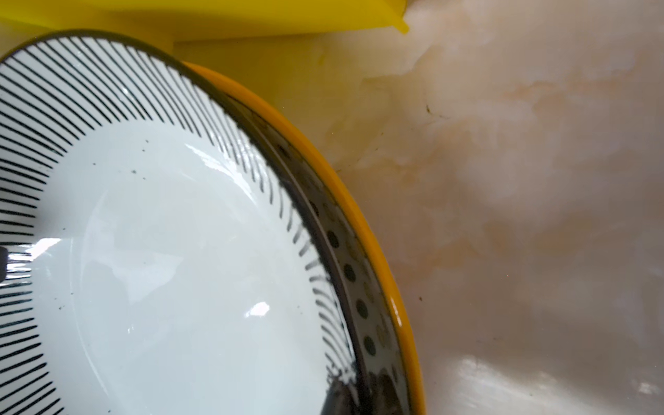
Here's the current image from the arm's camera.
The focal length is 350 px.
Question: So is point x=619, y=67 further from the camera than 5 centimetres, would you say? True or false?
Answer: true

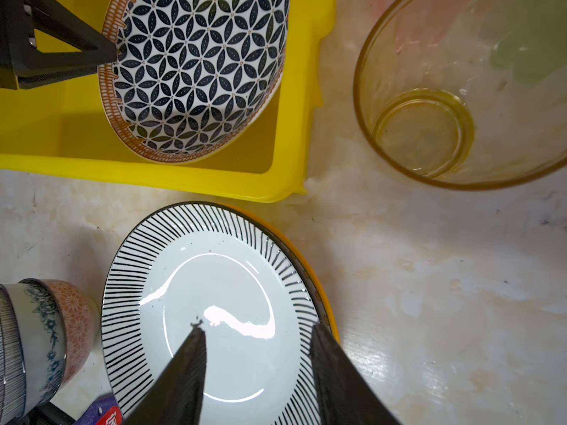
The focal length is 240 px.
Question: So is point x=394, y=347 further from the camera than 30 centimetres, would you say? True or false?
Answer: false

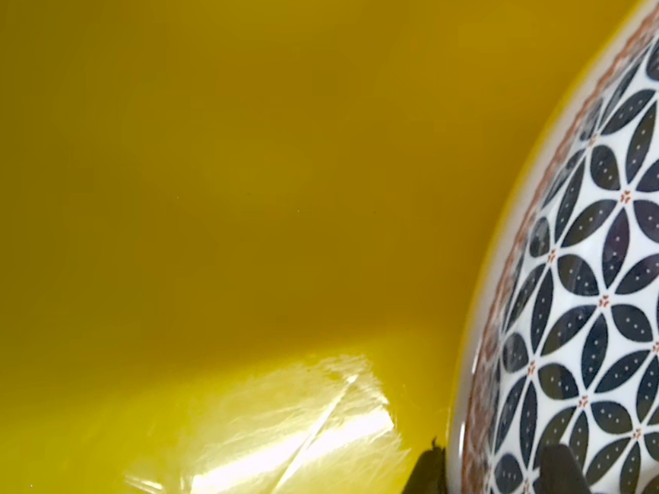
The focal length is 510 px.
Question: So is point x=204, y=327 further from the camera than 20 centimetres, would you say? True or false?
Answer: false

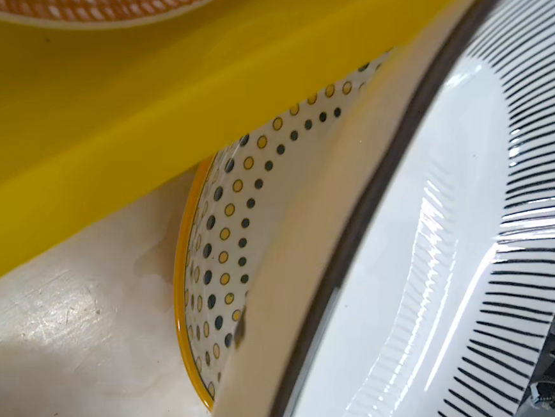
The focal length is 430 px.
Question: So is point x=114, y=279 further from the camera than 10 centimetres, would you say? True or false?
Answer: true

